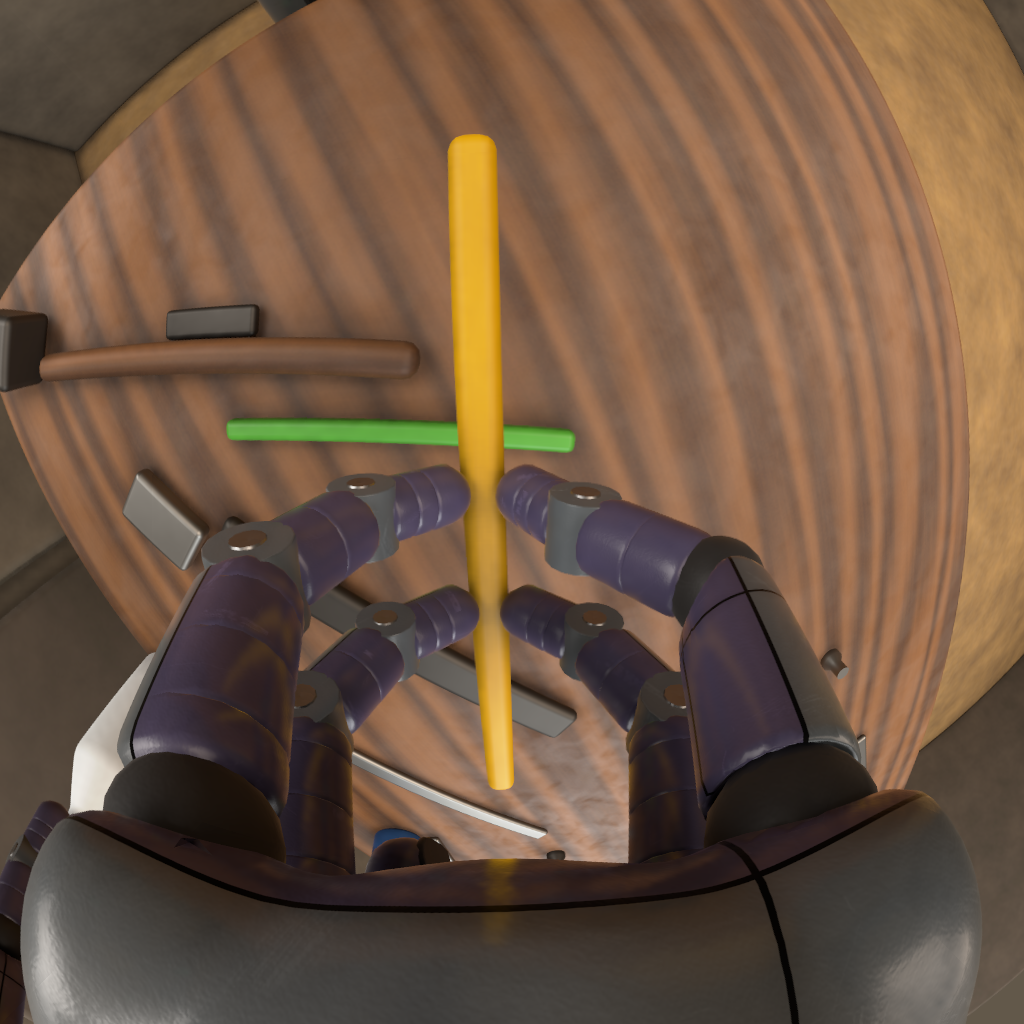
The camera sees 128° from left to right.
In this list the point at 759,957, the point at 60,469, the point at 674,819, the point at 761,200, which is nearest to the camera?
the point at 759,957

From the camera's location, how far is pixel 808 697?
0.153 feet

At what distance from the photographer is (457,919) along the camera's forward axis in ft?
0.070

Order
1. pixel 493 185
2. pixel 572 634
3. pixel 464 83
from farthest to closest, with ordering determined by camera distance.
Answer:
pixel 464 83 > pixel 572 634 > pixel 493 185

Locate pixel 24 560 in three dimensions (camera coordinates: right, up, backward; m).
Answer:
(-0.836, -0.083, -0.462)

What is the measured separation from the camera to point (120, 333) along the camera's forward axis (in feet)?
0.807

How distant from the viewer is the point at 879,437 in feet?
1.014

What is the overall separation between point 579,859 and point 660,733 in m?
0.614

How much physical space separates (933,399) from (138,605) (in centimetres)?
78.9

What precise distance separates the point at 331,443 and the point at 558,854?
0.575 meters

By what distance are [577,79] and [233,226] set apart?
0.253m

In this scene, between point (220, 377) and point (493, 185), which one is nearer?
point (493, 185)

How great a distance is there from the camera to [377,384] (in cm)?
28.0

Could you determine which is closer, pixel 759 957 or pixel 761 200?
pixel 759 957

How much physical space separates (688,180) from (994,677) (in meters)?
3.974

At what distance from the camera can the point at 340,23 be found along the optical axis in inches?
6.85

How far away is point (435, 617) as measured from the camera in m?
0.143

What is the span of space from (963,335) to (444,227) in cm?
189.7

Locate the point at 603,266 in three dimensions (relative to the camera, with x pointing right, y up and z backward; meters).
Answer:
(0.058, 0.156, -0.259)

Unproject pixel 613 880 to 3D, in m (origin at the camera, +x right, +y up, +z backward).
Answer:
(0.008, -0.029, -0.028)

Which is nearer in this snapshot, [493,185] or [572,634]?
[493,185]

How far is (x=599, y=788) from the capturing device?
44.5 cm

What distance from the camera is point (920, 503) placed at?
0.336m
